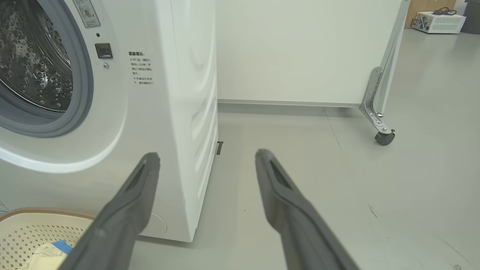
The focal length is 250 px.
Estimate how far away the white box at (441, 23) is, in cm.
237.2
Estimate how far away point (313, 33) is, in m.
0.881
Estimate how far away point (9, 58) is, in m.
0.536
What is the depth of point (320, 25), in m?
0.865
